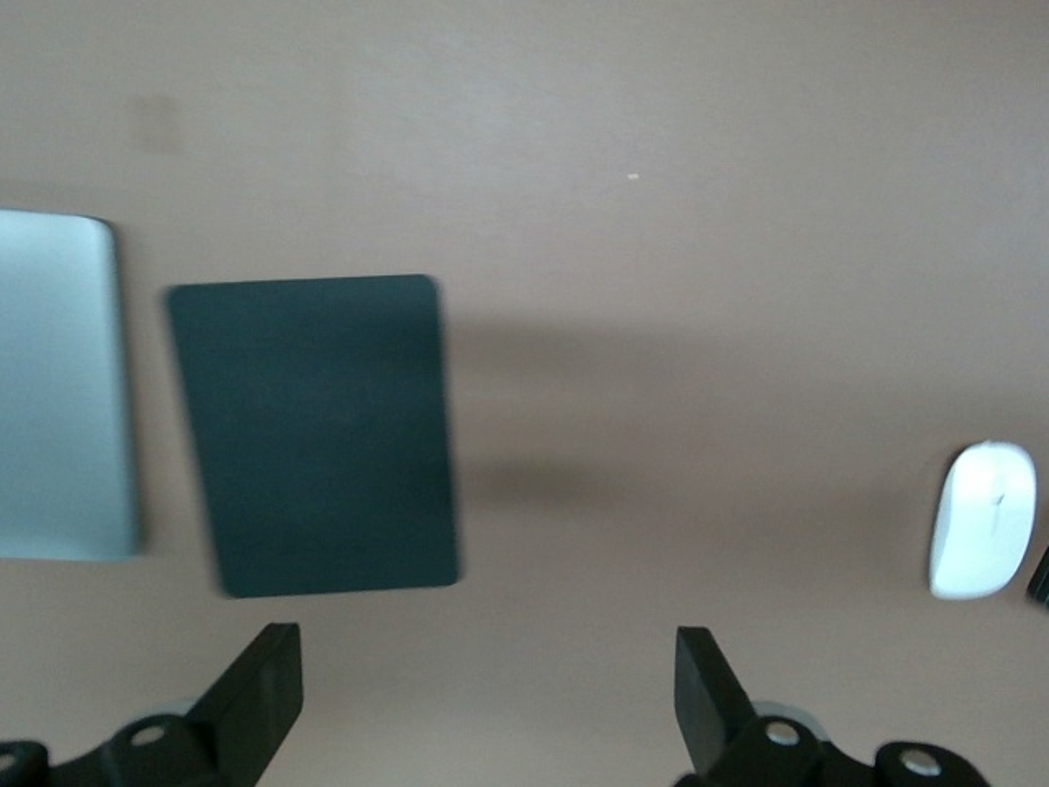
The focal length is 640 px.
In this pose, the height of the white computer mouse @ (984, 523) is 0.025 metres.
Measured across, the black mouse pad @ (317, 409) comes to 0.156 metres.
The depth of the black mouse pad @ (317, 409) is 0.391 metres.
